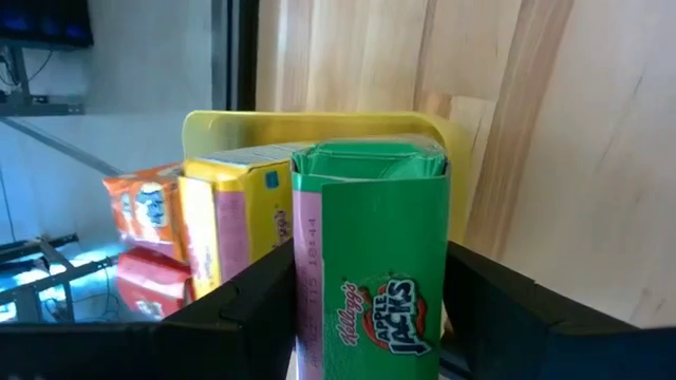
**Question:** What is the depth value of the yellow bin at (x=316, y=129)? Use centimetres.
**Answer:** 23 centimetres

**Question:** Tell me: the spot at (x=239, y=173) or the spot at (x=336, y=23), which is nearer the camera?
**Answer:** the spot at (x=239, y=173)

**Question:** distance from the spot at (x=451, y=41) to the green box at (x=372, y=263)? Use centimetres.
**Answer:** 17 centimetres

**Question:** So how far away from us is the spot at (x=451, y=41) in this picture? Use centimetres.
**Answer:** 19 centimetres

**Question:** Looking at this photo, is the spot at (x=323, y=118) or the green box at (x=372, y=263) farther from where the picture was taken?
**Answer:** the spot at (x=323, y=118)

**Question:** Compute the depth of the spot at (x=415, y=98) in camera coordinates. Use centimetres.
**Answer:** 21 centimetres

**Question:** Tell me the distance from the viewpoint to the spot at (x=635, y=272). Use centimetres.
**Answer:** 17 centimetres

